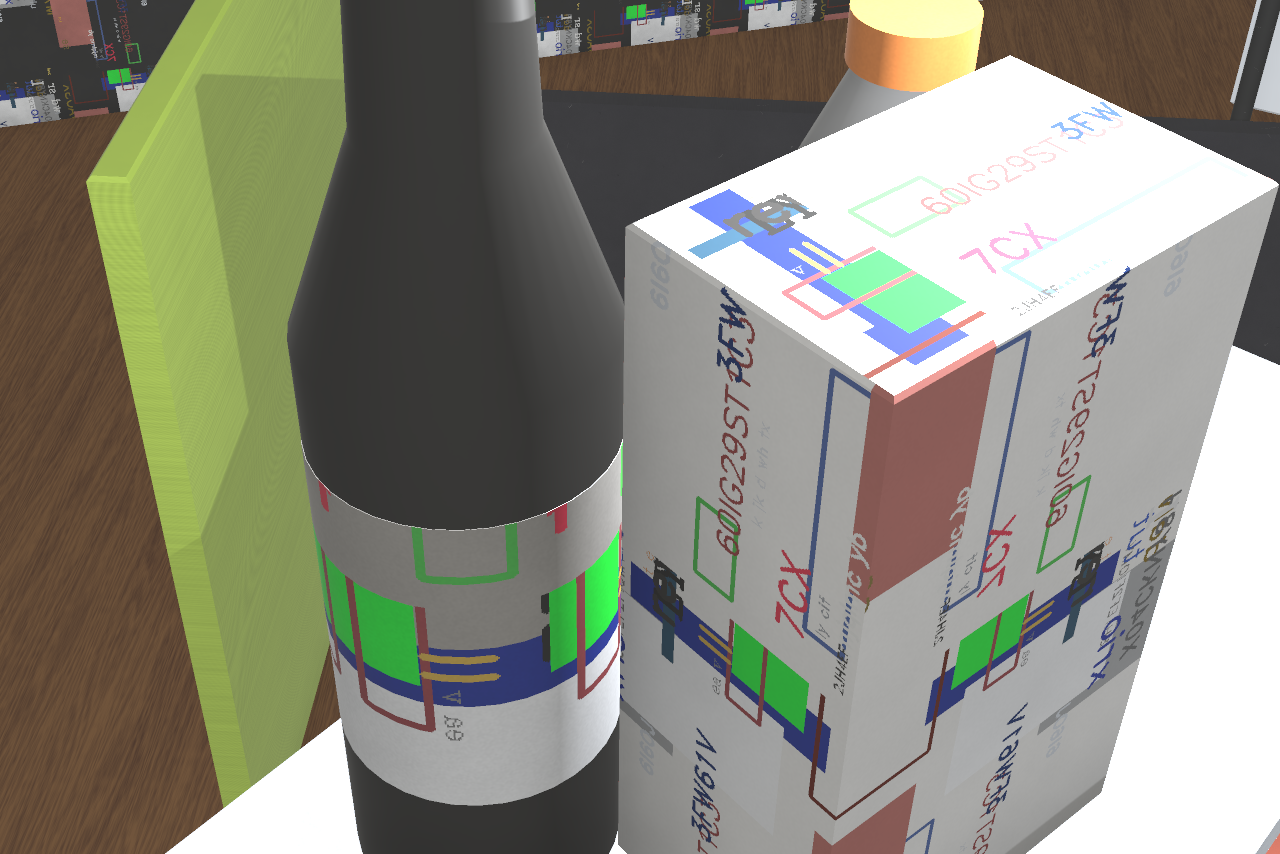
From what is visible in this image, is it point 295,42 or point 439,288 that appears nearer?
point 439,288

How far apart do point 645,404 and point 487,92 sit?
64 millimetres

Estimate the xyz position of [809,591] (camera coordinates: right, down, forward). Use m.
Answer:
(0.028, 0.027, 0.282)

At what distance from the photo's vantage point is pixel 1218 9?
13.087ft

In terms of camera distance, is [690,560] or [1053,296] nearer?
[1053,296]

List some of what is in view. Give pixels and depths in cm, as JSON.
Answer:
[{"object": "box", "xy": [913, 468], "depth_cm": 25.9}]

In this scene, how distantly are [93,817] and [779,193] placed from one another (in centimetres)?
206.9

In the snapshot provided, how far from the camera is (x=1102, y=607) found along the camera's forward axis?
33.9 cm

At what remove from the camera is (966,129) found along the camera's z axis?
0.305 meters

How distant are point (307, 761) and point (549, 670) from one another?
0.103 meters

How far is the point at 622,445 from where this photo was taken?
315 mm

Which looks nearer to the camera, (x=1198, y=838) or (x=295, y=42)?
(x=1198, y=838)

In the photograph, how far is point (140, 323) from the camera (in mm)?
1578

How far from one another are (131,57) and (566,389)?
3428mm

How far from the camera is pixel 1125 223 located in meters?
0.282

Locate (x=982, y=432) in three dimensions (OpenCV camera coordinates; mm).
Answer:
(53, 1, 267)

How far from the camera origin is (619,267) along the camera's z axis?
1.475 meters

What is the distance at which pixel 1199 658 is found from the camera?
432 mm
